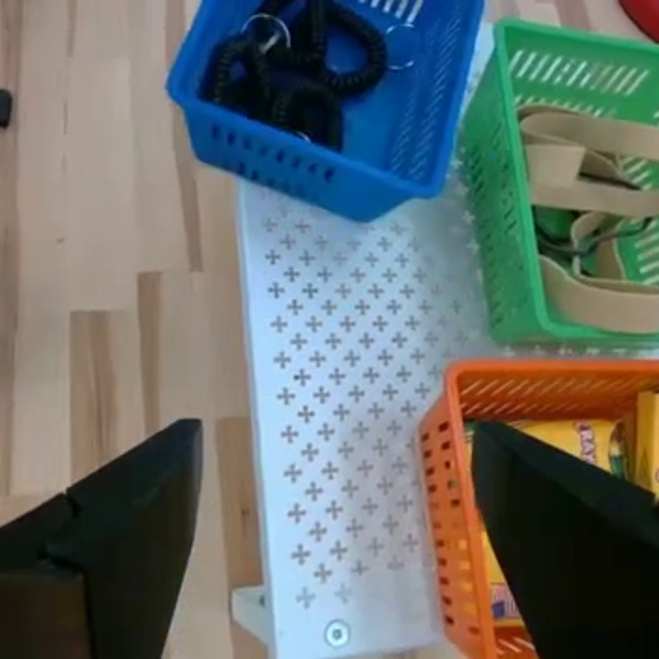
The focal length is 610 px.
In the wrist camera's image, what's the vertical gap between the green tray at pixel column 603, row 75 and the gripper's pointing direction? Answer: 74 mm up
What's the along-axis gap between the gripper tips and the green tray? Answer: 243 mm
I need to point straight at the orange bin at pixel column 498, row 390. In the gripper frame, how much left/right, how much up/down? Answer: 75 mm right and 47 mm down
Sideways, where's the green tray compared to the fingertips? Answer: 155 mm right
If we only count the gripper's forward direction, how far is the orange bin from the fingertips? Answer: 121 mm
